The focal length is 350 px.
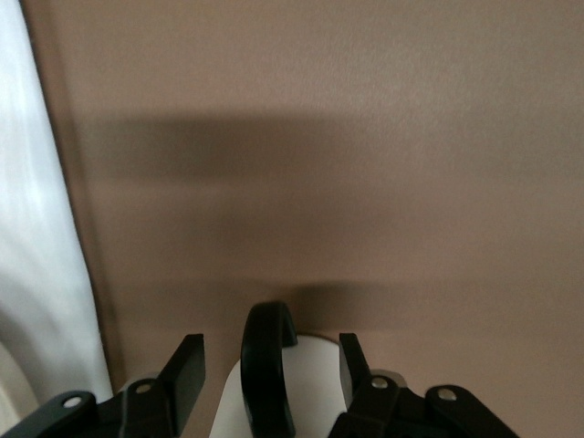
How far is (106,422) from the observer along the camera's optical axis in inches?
4.06

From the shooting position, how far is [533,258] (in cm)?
18.0

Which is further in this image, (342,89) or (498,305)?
(498,305)

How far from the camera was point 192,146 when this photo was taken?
171 mm

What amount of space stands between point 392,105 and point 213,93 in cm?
8.3

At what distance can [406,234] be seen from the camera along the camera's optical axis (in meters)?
0.18

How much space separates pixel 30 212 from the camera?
17.9cm

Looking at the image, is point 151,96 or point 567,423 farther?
point 567,423

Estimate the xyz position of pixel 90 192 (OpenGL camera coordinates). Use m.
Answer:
(-0.103, 0.014, -0.178)

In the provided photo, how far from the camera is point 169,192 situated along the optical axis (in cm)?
17.7

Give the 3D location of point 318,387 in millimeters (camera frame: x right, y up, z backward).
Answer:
(11, -73, -155)

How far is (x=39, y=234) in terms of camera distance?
0.596ft

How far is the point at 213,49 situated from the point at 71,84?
6.9 centimetres

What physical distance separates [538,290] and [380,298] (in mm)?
84

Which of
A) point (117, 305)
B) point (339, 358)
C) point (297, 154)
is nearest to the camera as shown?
point (339, 358)

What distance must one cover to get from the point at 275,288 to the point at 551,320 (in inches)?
5.93

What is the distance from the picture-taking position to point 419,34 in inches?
6.08
